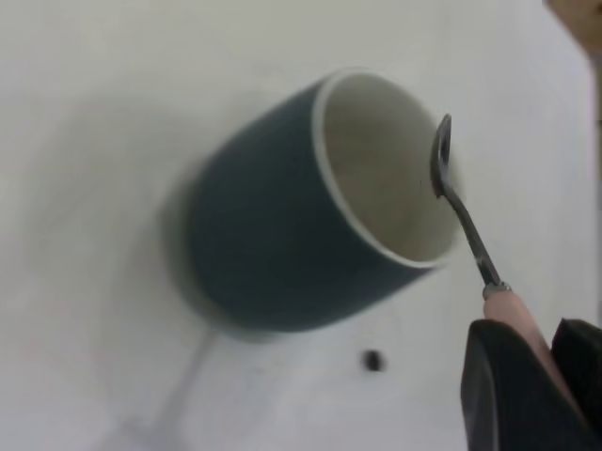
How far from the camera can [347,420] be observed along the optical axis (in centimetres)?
27.5

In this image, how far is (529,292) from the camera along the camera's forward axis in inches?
16.77

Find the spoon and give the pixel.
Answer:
[466, 220]

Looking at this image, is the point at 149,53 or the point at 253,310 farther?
the point at 149,53

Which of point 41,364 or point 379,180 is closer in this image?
point 41,364

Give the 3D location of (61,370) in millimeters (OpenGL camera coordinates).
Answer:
(-86, -48, -203)

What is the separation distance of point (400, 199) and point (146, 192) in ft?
0.362

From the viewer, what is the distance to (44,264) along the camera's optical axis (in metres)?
0.212

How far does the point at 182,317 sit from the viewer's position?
0.239 metres

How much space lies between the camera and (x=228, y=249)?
8.68 inches

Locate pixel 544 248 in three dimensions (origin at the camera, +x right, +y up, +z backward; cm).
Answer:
(19.0, -1.3, -46.7)

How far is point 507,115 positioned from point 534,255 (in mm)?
138

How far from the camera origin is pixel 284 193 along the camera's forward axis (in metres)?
0.198

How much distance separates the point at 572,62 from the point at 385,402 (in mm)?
556

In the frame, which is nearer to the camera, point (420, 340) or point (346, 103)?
point (346, 103)

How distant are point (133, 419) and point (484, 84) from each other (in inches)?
16.61

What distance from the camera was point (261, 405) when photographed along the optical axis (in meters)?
0.248

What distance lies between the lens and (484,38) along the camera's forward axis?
1.797 ft
